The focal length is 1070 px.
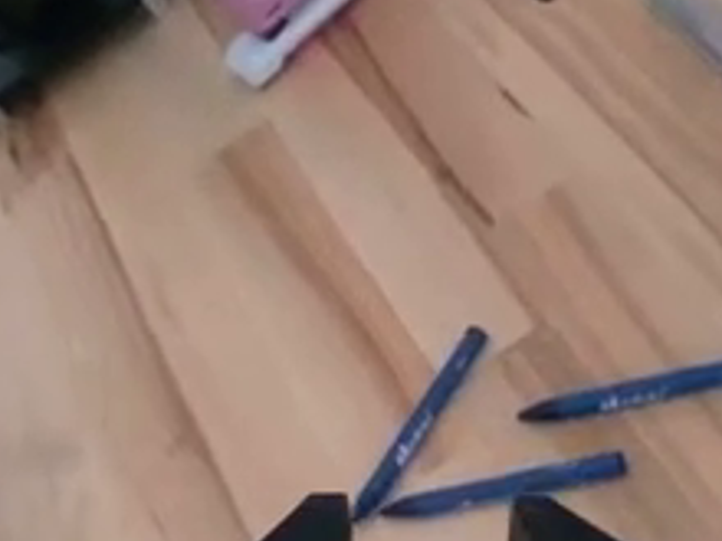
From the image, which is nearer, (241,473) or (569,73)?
(241,473)

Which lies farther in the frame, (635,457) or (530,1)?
(530,1)

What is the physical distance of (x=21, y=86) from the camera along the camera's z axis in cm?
56.3

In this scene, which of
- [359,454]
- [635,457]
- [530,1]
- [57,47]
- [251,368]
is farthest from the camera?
[57,47]

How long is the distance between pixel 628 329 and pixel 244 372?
15.5 centimetres

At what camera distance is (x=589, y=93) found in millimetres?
449

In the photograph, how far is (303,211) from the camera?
47.1 cm

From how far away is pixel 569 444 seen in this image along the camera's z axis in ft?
1.217

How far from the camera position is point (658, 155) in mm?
422

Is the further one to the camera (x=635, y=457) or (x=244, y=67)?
(x=244, y=67)

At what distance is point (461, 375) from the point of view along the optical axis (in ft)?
1.308

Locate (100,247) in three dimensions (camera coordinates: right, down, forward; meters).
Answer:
(-0.124, -0.010, 0.504)

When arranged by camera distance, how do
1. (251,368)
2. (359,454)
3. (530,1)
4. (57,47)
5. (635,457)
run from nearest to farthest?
(635,457)
(359,454)
(251,368)
(530,1)
(57,47)

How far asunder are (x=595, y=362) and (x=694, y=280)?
47 mm

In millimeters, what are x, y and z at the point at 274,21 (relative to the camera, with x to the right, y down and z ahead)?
(-41, -116, 510)

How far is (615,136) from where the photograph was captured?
43.4cm

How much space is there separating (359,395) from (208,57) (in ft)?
0.721

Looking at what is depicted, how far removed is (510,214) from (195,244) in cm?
14.5

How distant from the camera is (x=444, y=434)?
390 millimetres

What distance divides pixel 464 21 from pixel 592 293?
160 millimetres

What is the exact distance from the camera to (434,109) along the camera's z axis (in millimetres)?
475

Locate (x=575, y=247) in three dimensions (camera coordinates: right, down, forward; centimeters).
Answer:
(8.2, -0.8, 41.3)

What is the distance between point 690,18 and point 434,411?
18.2 centimetres
